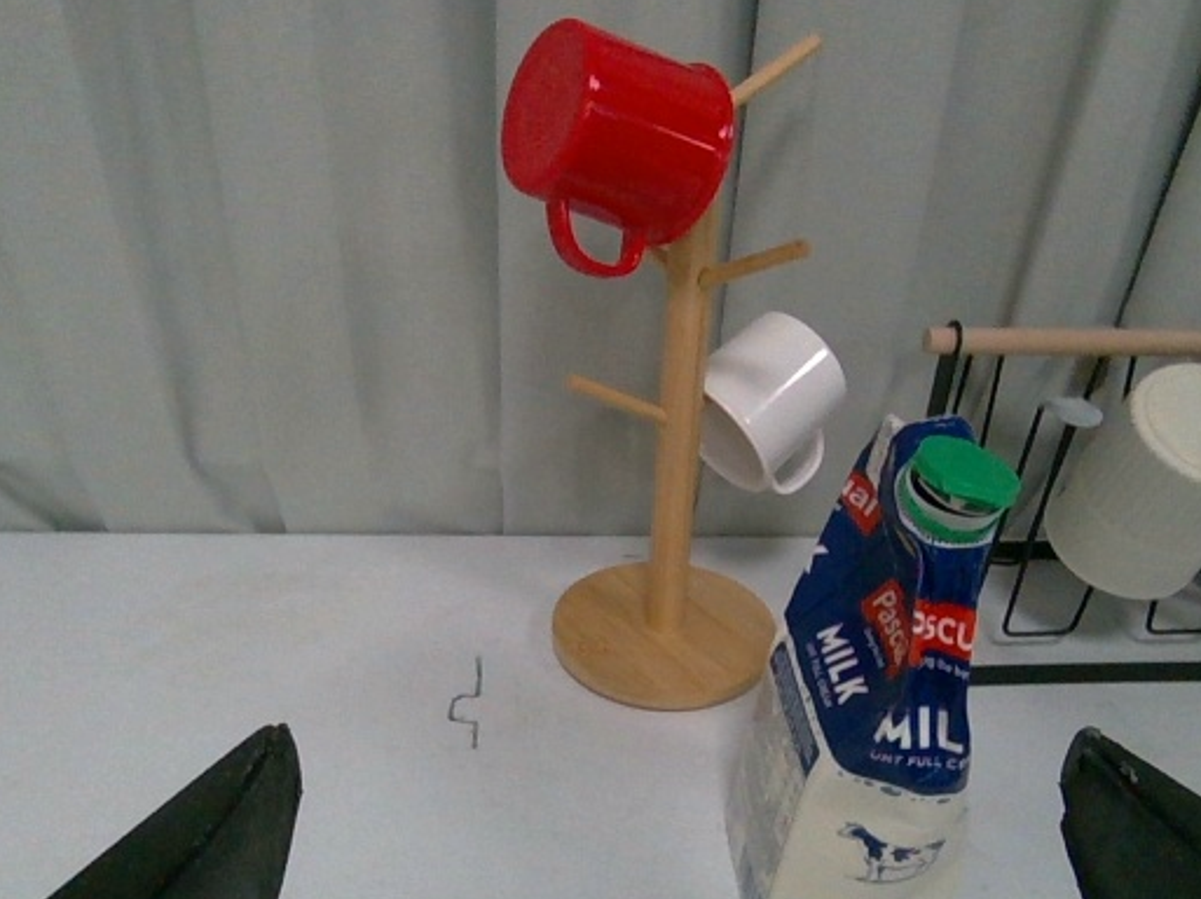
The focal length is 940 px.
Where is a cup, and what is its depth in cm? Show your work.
Location: (773, 382)
Endpoints: (740, 486), (795, 319)
Size in the image = sqrt((795 - 740)**2 + (486 - 319)**2) = 176 px
Real size ~ 8.9 cm
Depth = focal length * real size / size in the image = 940 * 8.9 / 176 = 47.5 cm
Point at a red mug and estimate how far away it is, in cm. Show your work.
Location: (616, 132)
Endpoints: (570, 263), (645, 51)
Size in the image = sqrt((645 - 570)**2 + (263 - 51)**2) = 225 px
Real size ~ 8.2 cm
Depth = focal length * real size / size in the image = 940 * 8.2 / 225 = 34.3 cm
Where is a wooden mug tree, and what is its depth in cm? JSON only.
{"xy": [668, 635], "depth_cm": 52.0}
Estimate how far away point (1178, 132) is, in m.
0.49
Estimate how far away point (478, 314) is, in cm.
52.6
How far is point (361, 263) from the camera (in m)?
0.50
